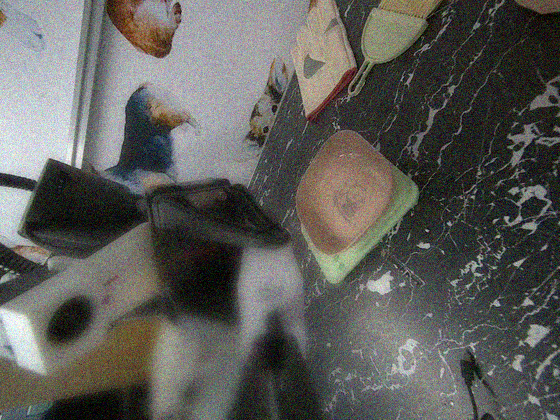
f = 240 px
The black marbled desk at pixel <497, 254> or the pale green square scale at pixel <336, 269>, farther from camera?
The pale green square scale.
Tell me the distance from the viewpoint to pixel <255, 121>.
69.5 centimetres.
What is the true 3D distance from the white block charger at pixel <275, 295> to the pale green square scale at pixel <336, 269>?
28.3 centimetres.
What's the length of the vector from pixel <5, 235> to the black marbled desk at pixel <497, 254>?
93.9 centimetres.
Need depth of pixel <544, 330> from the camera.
20.0 centimetres.
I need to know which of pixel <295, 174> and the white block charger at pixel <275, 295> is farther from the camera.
Pixel <295, 174>.
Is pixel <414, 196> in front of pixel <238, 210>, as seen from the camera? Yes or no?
No.
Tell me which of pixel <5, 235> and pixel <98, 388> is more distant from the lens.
Pixel <98, 388>.
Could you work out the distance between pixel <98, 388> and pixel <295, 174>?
139.2 centimetres.
